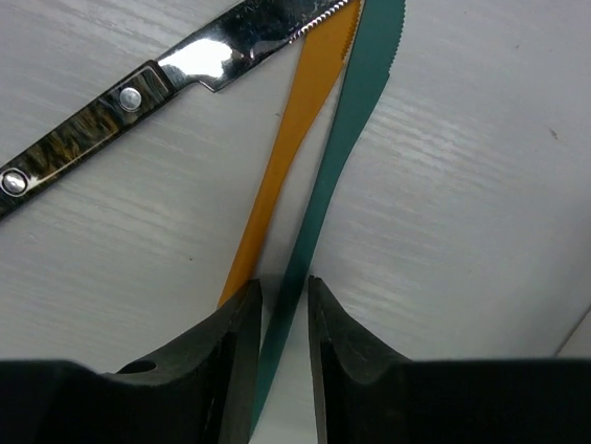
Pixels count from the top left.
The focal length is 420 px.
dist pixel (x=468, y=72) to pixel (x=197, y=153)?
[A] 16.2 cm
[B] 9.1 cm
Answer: B
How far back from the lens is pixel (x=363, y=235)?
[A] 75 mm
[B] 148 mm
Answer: B
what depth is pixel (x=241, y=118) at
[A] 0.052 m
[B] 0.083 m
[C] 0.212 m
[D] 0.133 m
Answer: D
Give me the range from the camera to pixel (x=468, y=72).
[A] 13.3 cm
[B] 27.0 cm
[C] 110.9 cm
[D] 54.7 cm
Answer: A
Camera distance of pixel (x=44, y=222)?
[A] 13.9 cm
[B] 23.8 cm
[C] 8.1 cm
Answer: A
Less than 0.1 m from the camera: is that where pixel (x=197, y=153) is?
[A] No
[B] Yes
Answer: A
